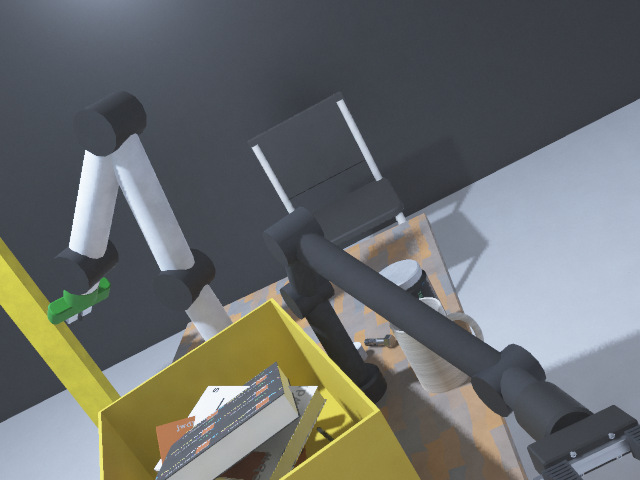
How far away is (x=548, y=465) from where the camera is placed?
0.51 m

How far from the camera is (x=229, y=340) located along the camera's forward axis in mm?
985

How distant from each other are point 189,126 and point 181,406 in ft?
7.95

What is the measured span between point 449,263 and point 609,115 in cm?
129.0

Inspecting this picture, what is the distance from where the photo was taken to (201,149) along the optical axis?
3266 mm

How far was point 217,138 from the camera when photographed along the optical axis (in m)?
3.25

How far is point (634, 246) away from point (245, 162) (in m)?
1.85

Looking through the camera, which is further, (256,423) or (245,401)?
(245,401)

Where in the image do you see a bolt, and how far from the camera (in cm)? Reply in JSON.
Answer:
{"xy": [381, 341], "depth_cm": 104.9}

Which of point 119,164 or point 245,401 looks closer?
point 245,401

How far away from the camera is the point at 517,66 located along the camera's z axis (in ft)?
10.56

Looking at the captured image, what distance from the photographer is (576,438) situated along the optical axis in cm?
52.6

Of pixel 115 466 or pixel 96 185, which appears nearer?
pixel 115 466

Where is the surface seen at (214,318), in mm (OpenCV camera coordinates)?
(-199, 148, 1236)

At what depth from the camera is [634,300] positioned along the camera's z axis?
6.541 ft

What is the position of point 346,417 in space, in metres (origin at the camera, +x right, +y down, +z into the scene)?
(0.038, 0.254, 0.937)

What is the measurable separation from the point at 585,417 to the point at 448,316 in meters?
0.32

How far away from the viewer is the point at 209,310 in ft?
4.04
